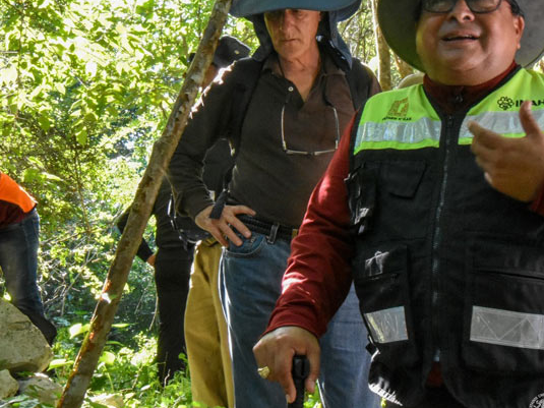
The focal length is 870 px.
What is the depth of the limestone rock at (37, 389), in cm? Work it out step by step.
Opposite edges: (19, 380), (59, 398)
Real span ≈ 23.2 cm
Span in pixels = √((59 − 19)² + (398 − 380)²) = 44 px
Distance from the camera = focal length × real span ÷ span in pixels = 870 × 23.2 ÷ 44 = 458.7 cm
